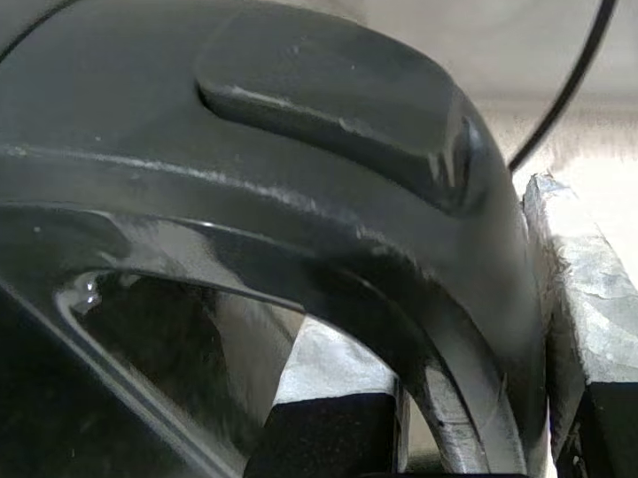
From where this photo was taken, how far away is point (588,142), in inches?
12.9
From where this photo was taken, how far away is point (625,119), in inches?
12.2
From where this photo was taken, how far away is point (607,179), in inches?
12.9
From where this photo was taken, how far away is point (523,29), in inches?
11.2
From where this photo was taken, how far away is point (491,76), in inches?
12.3
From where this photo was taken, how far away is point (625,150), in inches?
12.6
